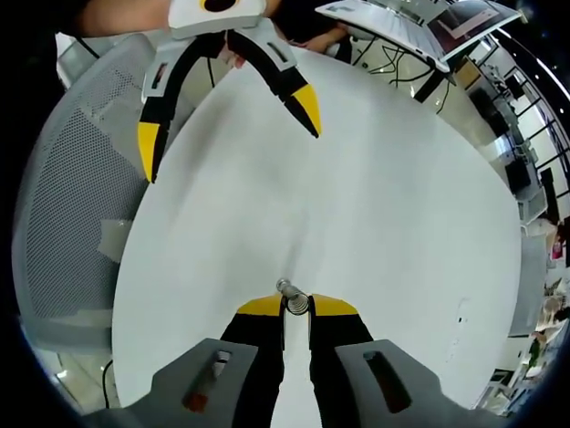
Could you estimate how far pixel (191, 306) is from the camera? Reply in plain English. 185mm, roughly.
Which is further off, pixel (312, 117) or pixel (368, 210)? Reply in plain English. Pixel (368, 210) is further.
I'd like the distance from the camera to pixel (253, 140). Reply in plain English. Depth: 247mm.
Can you tell if pixel (159, 246) is more than 100mm away from the camera? yes
